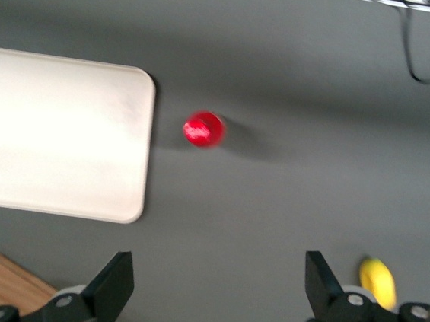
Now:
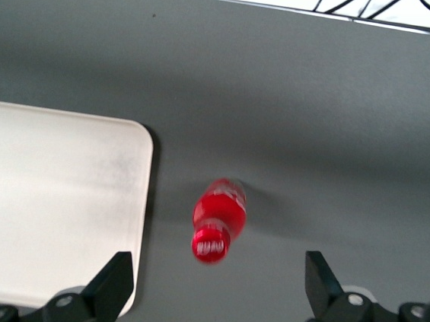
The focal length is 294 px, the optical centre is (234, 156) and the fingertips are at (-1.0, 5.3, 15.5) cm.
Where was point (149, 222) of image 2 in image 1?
[152, 149]
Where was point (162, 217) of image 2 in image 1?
[162, 145]
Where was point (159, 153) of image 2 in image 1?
[159, 94]
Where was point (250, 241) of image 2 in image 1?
[231, 164]
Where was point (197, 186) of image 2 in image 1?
[190, 119]
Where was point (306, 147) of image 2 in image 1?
[273, 89]
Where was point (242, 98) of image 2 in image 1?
[224, 50]
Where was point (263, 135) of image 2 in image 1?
[241, 79]
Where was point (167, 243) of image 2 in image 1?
[166, 164]
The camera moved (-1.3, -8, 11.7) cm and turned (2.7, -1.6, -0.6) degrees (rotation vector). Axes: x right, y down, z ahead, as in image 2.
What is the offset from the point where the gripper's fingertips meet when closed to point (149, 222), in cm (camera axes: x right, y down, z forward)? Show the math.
Same point in image 1: (152, 149)
Lens distortion: small
Corrected for the turn = (152, 149) rotated by (-2.7, 1.6, 0.6) degrees = (161, 162)
Shift in y = 162 - 222 = -60 px
Pixels from centre = 162 - 156 = 6 px
Depth = (focal length · move down - pixels from centre · move ahead) / shift = (294 · (-8) - 6 · 11.7) / (-60) = (-2352 - 70.2) / (-60) = -2422.2 / (-60) = 40.4 cm
Right of the camera = (x - centre x) · depth / focal length = (149 - 234) · 40.4 / 294 = -11.7 cm
Down from the camera = (y - centre y) · depth / focal length = (222 - 156) · 40.4 / 294 = 9.1 cm
From the fingertips = (right, down, depth) - fingertips = (-11.7, 9.1, 40.4) - (-1.0, 5.3, 15.5) = (-10.7, 3.8, 24.9) cm
Is that point where the fingertips would close? no
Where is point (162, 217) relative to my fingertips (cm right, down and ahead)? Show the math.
Same point in image 1: (162, 145)
Lens distortion: small
Corrected for the turn = (162, 145) rotated by (-2.7, 1.6, 0.6) degrees = (171, 158)
Shift in y = 158 - 217 = -59 px
Pixels from centre = 158 - 156 = 2 px
Depth = (focal length · move down - pixels from centre · move ahead) / shift = (294 · (-8) - 2 · 11.7) / (-59) = (-2352 - 23.4) / (-59) = -2375.4 / (-59) = 40.3 cm
Right of the camera = (x - centre x) · depth / focal length = (162 - 234) · 40.3 / 294 = -9.9 cm
Down from the camera = (y - centre y) · depth / focal length = (217 - 156) · 40.3 / 294 = 8.4 cm
From the fingertips = (right, down, depth) - fingertips = (-9.9, 8.4, 40.3) - (-1.0, 5.3, 15.5) = (-8.9, 3.1, 24.8) cm
Is that point where the fingertips would close? no
